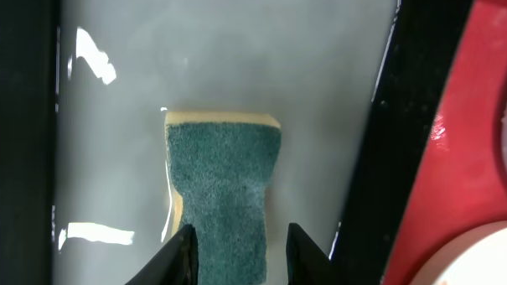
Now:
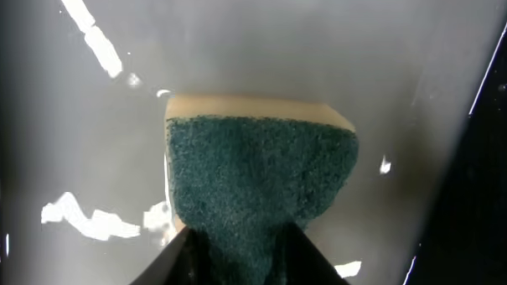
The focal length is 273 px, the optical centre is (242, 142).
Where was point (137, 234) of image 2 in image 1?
[146, 204]
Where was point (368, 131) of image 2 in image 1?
[300, 132]
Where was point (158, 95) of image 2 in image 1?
[161, 111]
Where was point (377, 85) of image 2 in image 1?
[304, 102]
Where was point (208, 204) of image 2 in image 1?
[191, 176]
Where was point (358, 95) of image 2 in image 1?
[292, 108]
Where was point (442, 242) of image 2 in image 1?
[354, 207]
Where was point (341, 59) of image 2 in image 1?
[279, 86]
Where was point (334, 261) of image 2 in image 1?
[284, 224]
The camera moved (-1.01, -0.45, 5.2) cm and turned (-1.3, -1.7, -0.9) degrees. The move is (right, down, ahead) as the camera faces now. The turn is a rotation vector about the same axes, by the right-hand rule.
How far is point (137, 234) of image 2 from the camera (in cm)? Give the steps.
Match in image 1: (146, 204)
Lens distortion: small
Corrected for the turn = (146, 204) rotated by (1.3, 1.7, 0.9) degrees = (155, 196)
Shift in y = 196 - 234 = -38 px
Pixels from centre = 196 - 142 = 54 px
Depth = (focal length * move down - pixels from centre * move ahead) / shift = (273 * (-0.45) - 54 * 5.2) / (-38) = (-122.85 - 280.8) / (-38) = -403.65 / (-38) = 10.6 cm
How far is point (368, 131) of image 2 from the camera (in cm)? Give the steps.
Match in image 1: (300, 132)
Lens distortion: small
Corrected for the turn = (300, 132) rotated by (1.3, 1.7, 0.9) degrees = (309, 127)
Shift in x = 309 - 368 = -59 px
Pixels from centre = 309 - 242 = 67 px
Depth = (focal length * move right - pixels from centre * move ahead) / shift = (273 * (-1.01) - 67 * 5.2) / (-59) = (-275.73 - 348.4) / (-59) = -624.13 / (-59) = 10.6 cm
